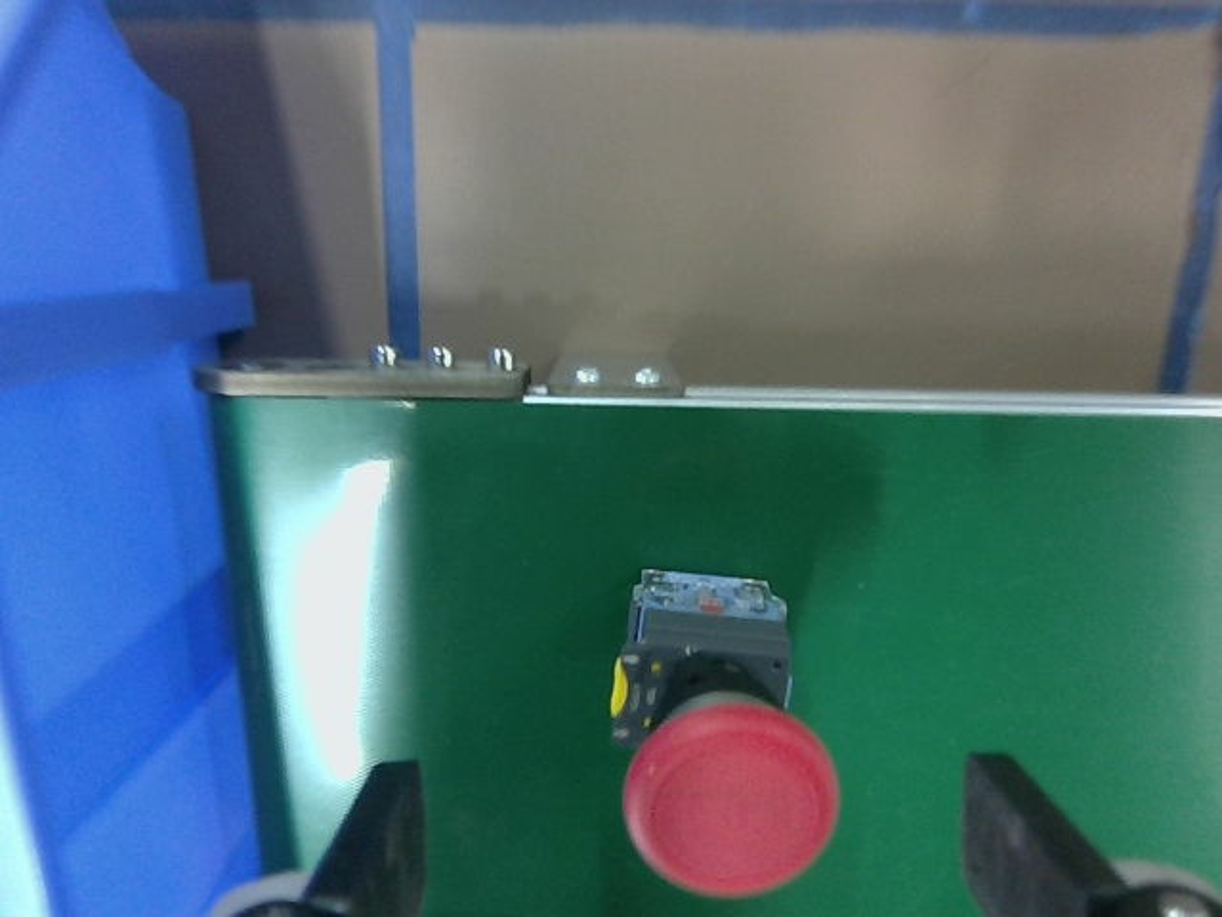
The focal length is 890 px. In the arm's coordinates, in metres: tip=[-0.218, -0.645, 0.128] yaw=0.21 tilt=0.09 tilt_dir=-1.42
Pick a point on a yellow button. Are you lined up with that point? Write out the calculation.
Yellow button: at (621, 677)
Spot straight below the gripper: (682, 754)
Error right in the image ≈ -0.013 m
Error up in the image ≈ -0.001 m
Image right, in the arm's axes = (cos(yaw), sin(yaw)) = (cos(0.21), sin(0.21)) = (0.978, 0.208)
Image up, in the arm's axes = (-sin(yaw), cos(yaw)) = (-0.208, 0.978)
Move = error right × image right + error up × image up = -0.013 × (0.978, 0.208) + (-0.001) × (-0.208, 0.978) = (-0.013, -0.004) m
Target = tip + move = (-0.218, -0.645) + (-0.013, -0.004) = (-0.231, -0.649) m
Distance to move = √((-0.013)² + (-0.004)²) = 0.014 m
Lined up (within 0.02 m)? 0.014 < 0.02, so yes
